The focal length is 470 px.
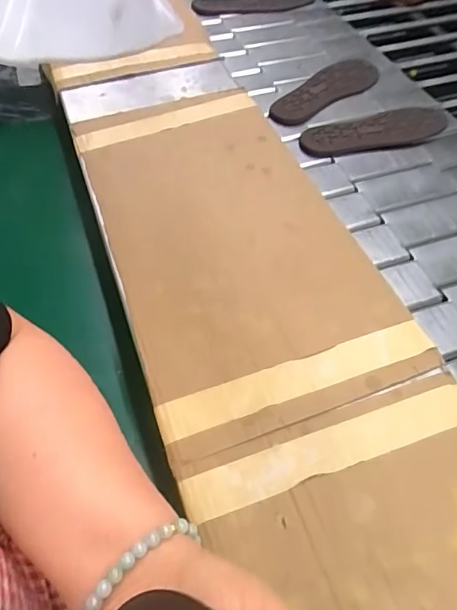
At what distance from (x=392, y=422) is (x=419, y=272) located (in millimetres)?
221

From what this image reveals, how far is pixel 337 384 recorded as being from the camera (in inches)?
15.84

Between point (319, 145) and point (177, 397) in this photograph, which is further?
point (319, 145)

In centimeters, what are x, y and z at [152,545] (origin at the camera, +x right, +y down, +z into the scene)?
(-3.6, 11.4, 22.2)

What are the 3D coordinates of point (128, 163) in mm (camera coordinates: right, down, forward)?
(-126, -179, 592)

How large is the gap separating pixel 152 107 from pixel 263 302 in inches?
13.96

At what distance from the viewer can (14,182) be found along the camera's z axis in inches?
73.45

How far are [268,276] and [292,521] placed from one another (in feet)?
0.749

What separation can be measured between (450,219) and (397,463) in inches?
13.98

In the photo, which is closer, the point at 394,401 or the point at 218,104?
the point at 394,401

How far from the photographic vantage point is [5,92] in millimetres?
1727

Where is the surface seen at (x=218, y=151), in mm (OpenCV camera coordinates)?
(-12, -194, 593)

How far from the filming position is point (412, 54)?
0.815 m

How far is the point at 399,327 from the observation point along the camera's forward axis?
0.431 meters

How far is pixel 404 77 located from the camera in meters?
0.771

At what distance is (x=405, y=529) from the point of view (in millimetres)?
330

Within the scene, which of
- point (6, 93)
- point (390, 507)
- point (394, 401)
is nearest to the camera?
point (390, 507)

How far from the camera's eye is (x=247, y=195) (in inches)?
21.27

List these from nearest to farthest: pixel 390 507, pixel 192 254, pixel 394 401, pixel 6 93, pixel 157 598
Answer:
pixel 157 598 → pixel 390 507 → pixel 394 401 → pixel 192 254 → pixel 6 93

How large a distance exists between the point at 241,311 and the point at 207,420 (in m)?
0.117

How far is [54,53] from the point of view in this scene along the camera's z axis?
1.035 ft

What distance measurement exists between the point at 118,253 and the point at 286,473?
0.935ft

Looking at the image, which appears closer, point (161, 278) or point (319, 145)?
point (161, 278)
